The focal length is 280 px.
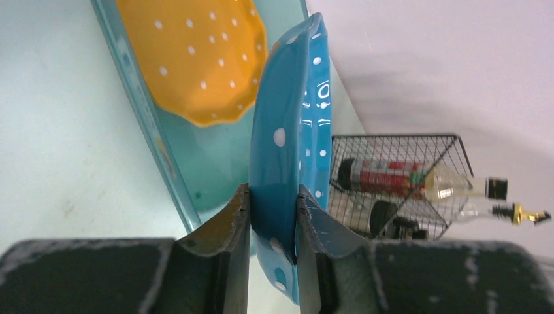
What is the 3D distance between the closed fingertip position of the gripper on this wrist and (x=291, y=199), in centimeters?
2.8

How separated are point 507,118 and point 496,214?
0.176 m

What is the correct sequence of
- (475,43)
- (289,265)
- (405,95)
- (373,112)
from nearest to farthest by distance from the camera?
1. (289,265)
2. (475,43)
3. (405,95)
4. (373,112)

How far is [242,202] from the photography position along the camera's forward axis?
11.6cm

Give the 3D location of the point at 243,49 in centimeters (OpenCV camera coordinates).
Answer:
(-4.9, -14.6, 38.1)

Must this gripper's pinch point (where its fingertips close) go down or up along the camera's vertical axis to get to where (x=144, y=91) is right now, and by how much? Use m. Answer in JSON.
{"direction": "up", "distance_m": 0.071}

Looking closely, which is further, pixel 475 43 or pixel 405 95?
pixel 405 95

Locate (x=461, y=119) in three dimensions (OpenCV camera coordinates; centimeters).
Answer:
(35.7, -7.4, 54.5)

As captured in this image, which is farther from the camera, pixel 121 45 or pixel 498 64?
pixel 498 64

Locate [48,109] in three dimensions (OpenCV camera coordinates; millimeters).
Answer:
(-200, -41, 241)

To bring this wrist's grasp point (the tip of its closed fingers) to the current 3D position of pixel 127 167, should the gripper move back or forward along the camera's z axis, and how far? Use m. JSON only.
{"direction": "forward", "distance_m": 0.142}

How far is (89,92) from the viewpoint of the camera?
26.3cm

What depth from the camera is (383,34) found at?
480 mm

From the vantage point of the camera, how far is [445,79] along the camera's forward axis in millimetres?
495

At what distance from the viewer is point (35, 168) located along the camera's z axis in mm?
236

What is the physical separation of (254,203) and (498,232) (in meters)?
0.921

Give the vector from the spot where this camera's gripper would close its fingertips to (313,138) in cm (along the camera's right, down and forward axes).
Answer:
(2.7, -3.3, 5.6)

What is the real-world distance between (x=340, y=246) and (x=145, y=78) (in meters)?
0.282

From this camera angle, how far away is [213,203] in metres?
0.372

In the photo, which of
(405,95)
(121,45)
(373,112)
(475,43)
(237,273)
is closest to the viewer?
(237,273)

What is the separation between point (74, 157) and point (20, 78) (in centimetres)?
7.5

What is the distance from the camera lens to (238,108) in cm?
37.3

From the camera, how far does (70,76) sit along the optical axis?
0.252m

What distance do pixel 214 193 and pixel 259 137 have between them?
10.24 inches

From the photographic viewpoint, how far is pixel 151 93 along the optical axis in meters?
0.292

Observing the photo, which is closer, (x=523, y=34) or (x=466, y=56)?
(x=523, y=34)

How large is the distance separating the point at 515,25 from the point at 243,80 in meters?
0.385
